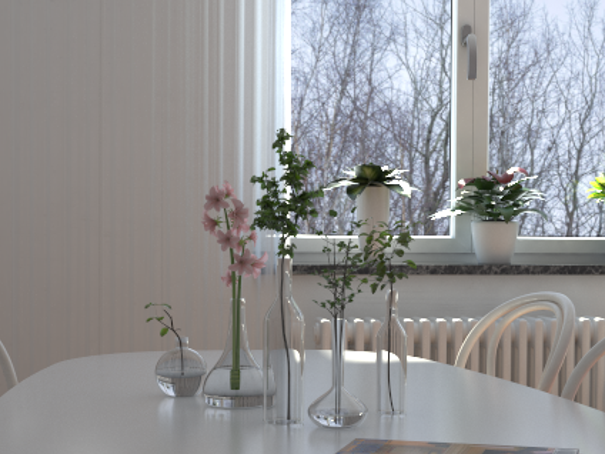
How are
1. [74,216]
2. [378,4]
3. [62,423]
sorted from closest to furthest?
[62,423] < [74,216] < [378,4]

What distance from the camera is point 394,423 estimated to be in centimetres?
179

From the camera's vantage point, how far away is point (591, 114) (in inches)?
168

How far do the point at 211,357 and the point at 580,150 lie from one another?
2.01 m

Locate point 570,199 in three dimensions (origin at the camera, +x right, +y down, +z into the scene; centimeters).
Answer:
(90, -9, 424)

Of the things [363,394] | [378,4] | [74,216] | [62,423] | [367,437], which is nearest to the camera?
[367,437]

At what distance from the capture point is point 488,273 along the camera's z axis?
12.8ft

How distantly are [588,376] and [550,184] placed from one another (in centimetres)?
76

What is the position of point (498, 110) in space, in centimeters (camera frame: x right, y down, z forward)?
(65, -39, 420)

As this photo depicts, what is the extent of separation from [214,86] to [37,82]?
1.66ft

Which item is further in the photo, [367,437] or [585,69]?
[585,69]

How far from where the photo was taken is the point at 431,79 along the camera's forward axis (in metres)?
4.17

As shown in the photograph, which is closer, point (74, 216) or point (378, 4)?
point (74, 216)

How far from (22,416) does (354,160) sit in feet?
7.91

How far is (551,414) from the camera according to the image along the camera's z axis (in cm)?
188

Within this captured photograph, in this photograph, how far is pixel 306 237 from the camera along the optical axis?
13.4 feet

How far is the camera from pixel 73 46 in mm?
3654

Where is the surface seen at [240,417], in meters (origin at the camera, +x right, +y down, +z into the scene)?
(-0.09, 0.28, 1.84)

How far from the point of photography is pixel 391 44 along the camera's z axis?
13.6 ft

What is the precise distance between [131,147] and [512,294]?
1.26 metres

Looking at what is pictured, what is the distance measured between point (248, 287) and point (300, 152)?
1.89ft

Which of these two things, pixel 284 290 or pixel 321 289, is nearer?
pixel 284 290

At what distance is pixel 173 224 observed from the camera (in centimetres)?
370
